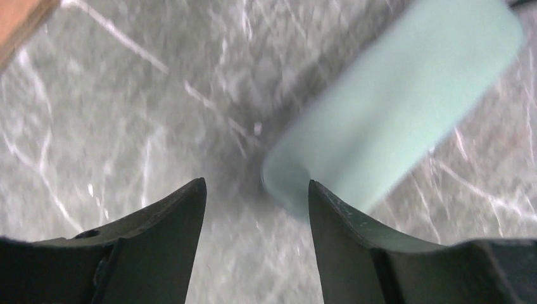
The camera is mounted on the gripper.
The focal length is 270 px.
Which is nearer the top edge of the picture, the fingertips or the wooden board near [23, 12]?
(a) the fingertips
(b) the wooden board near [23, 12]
b
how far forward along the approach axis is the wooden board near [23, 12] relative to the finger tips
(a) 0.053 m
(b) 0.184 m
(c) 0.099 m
c
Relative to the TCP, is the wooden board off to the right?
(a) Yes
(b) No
b
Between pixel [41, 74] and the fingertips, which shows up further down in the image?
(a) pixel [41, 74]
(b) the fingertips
b
